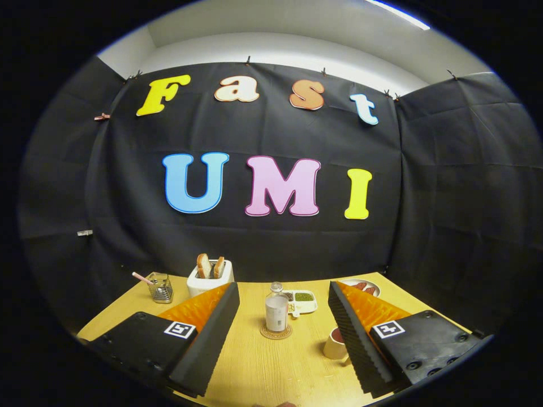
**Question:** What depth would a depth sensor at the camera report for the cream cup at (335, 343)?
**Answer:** 24.2 centimetres

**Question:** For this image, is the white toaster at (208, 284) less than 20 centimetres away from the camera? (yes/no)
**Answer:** no

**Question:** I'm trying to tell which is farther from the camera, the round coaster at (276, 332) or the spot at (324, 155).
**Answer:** the spot at (324, 155)

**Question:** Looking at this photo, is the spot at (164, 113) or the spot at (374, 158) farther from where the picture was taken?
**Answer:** the spot at (374, 158)

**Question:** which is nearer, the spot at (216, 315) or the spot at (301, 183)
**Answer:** the spot at (216, 315)

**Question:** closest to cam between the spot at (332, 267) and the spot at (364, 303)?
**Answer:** the spot at (364, 303)

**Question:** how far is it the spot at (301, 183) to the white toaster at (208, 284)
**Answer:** 62.2 centimetres

